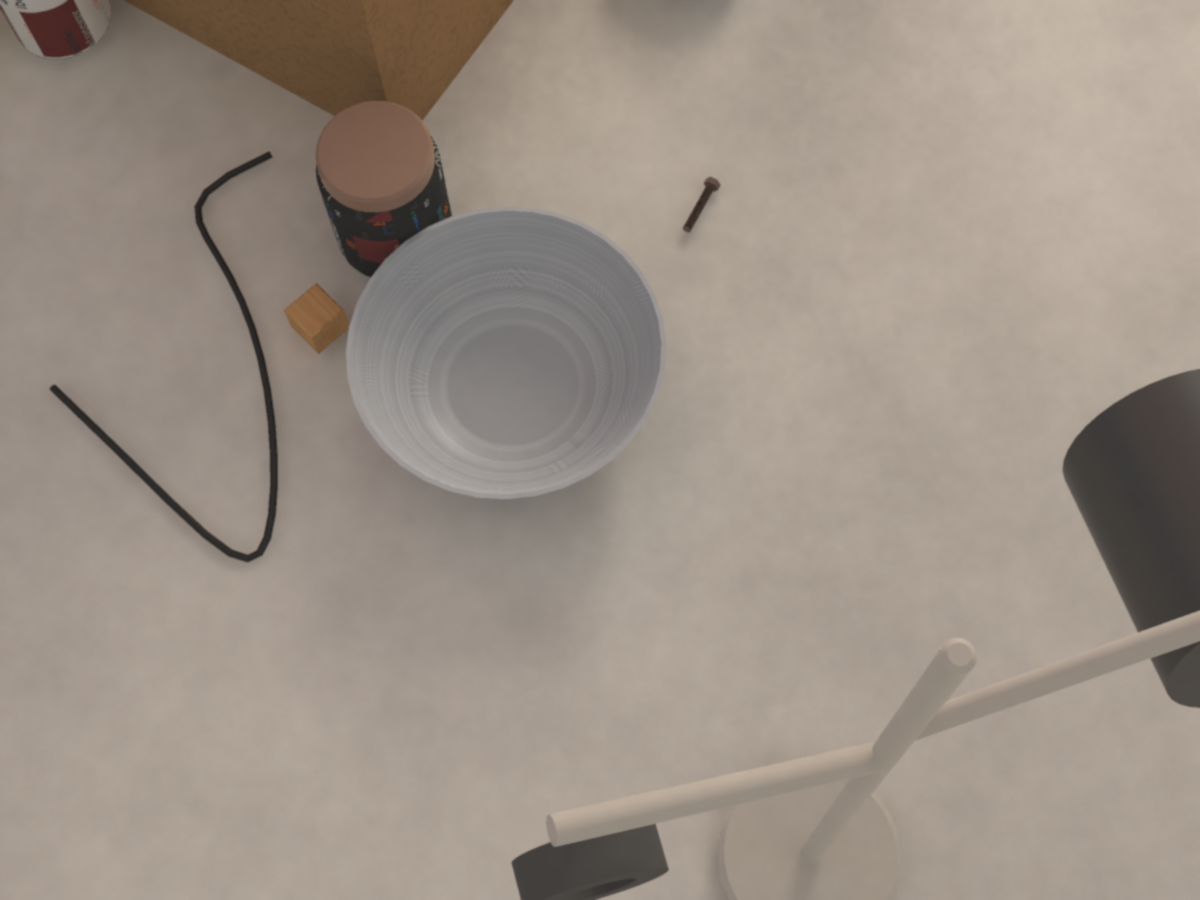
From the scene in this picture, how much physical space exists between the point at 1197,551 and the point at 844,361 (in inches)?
18.34

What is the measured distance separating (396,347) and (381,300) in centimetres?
3.1

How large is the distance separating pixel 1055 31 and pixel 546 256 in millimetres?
386

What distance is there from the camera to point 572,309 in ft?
3.43

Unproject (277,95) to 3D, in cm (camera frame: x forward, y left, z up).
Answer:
(112.1, 21.5, 23.6)

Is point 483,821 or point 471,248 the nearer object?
point 483,821

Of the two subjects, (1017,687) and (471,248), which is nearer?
(1017,687)

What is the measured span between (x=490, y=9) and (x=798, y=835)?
22.44 inches

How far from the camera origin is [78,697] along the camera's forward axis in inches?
38.46

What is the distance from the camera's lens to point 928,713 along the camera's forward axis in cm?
55.8

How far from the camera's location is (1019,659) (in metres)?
0.98

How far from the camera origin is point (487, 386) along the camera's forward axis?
3.408 ft

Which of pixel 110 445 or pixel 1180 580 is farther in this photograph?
pixel 110 445

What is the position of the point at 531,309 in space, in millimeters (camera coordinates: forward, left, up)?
(1054, 43, 88)

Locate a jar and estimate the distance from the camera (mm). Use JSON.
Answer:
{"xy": [379, 180], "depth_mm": 979}

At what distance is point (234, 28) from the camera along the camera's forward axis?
1085 millimetres

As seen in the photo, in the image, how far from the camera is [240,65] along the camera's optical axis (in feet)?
3.71

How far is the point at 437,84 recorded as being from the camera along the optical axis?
110.4 centimetres
